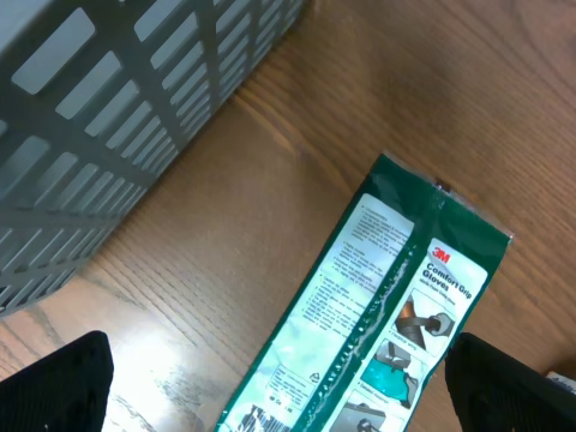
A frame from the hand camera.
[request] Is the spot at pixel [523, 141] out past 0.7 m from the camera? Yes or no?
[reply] no
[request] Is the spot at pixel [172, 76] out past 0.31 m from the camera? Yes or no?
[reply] no
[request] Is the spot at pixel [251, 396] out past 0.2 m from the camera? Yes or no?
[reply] yes
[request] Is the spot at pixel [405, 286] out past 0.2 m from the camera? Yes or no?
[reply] yes
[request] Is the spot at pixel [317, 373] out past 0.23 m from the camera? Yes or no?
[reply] yes
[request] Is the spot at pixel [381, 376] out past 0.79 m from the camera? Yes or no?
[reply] no
